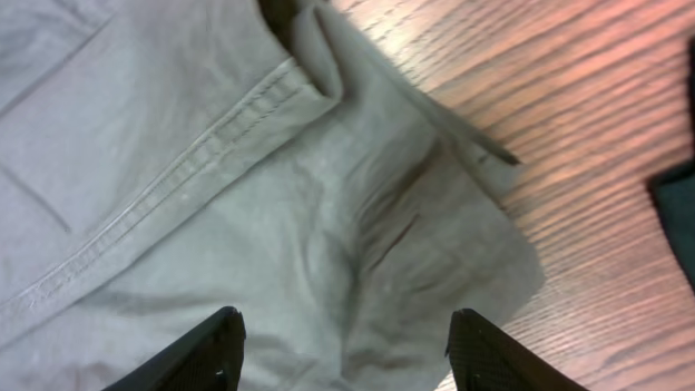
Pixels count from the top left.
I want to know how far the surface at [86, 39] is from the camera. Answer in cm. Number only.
19.2

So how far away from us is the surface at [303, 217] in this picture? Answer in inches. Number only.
7.8

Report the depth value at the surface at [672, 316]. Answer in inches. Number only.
7.0

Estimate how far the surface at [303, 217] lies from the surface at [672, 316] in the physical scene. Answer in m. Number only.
0.190

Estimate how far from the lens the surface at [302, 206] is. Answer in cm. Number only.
19.6

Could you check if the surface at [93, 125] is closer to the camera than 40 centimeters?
yes

